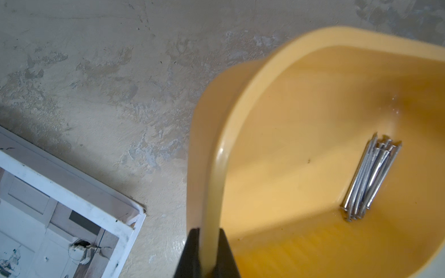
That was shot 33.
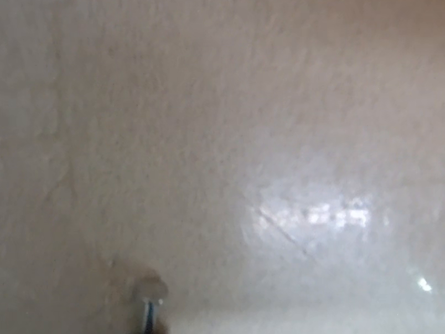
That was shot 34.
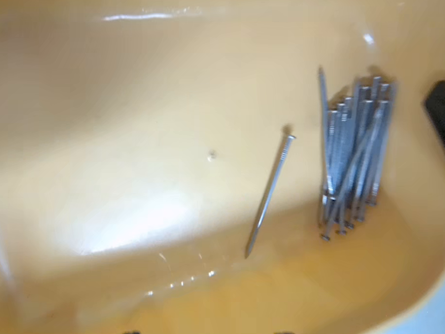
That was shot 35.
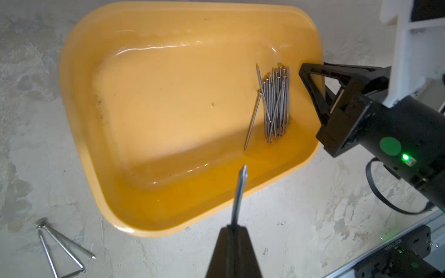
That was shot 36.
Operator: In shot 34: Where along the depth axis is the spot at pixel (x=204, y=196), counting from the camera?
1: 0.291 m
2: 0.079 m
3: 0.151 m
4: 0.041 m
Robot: 2: 0.079 m
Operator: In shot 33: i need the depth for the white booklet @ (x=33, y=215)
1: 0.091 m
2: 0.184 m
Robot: 2: 0.184 m
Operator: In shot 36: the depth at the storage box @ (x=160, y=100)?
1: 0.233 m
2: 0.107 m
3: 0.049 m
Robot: 1: 0.233 m
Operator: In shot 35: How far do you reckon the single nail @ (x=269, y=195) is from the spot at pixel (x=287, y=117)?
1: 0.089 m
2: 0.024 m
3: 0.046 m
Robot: 3: 0.046 m
